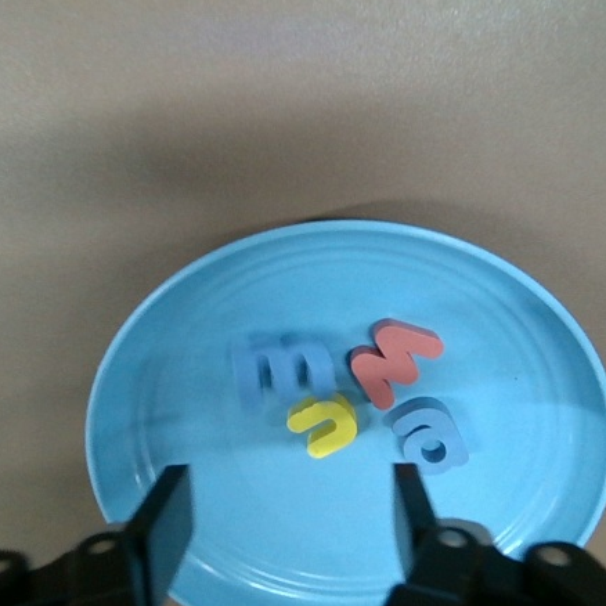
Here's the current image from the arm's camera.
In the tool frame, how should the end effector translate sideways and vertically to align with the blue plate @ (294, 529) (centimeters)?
0.3 left; 5.3 down
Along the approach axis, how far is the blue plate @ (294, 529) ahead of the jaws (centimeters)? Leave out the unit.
6.4
